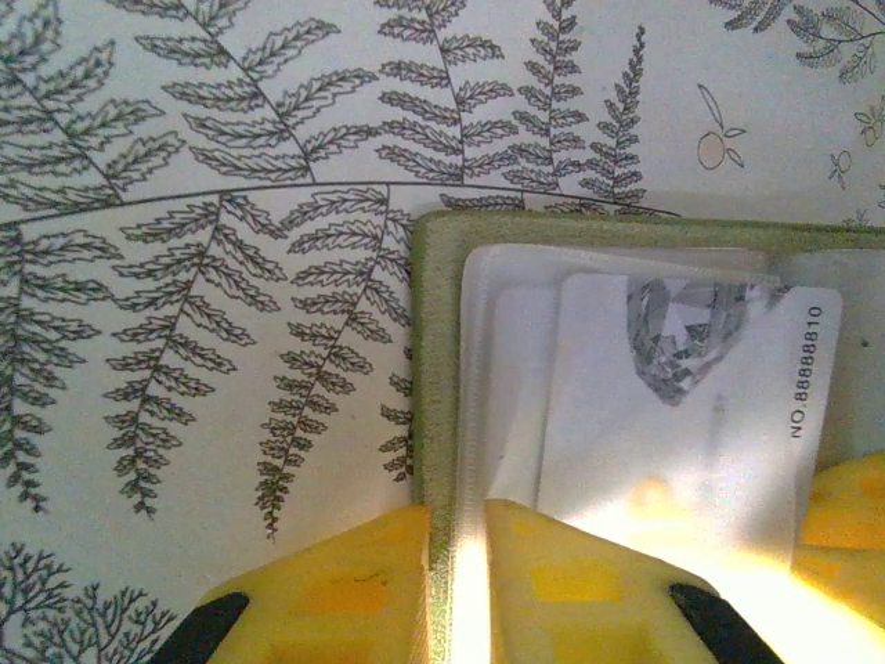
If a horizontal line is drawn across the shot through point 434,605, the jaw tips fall above it.
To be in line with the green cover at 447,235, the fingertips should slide 0.2 cm to the left.
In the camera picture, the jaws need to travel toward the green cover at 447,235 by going up.
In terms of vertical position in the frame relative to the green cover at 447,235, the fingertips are further down.
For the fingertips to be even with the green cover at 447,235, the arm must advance 1.6 cm.
